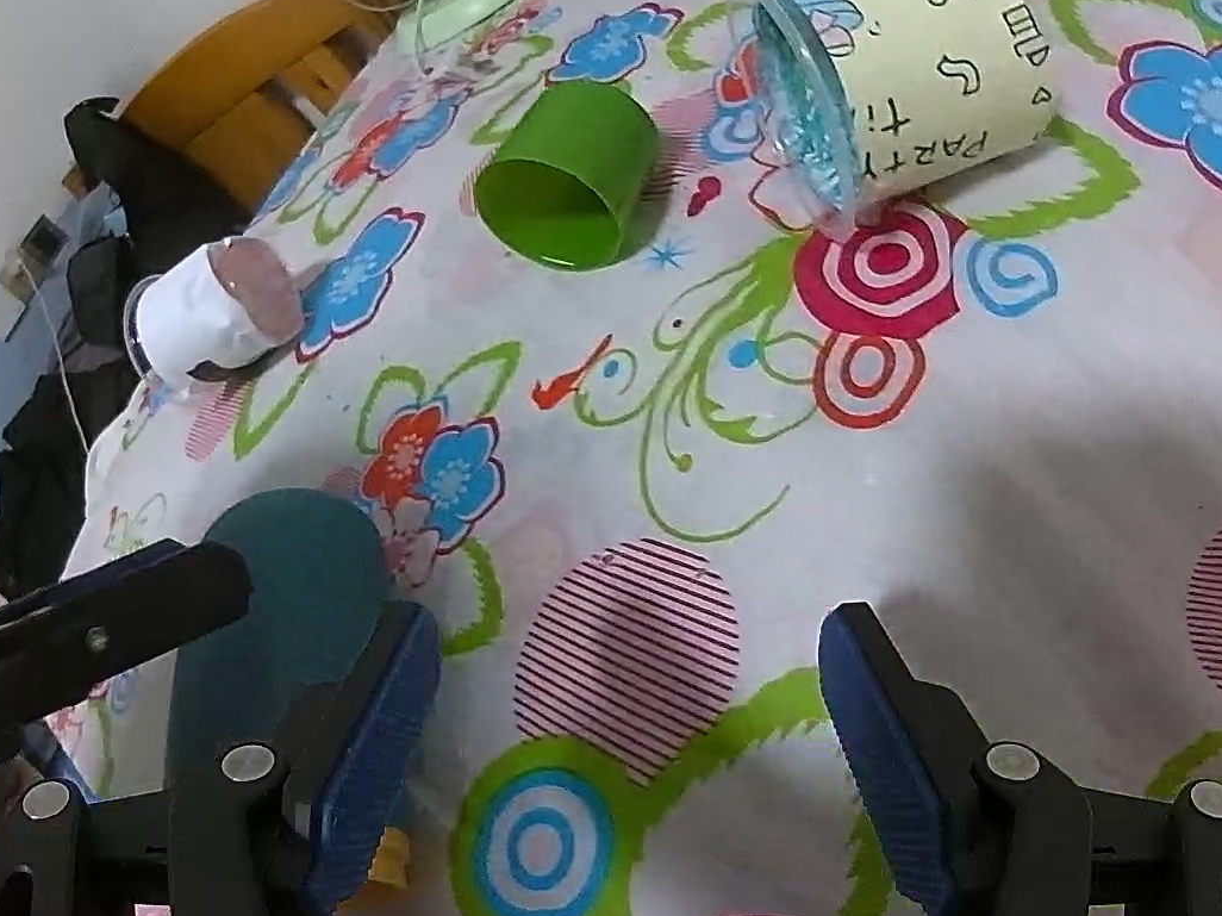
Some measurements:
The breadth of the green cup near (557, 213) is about 4.7 cm.
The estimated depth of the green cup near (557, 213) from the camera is 25.9 cm.
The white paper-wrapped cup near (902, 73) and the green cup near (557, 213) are 14.3 cm apart.
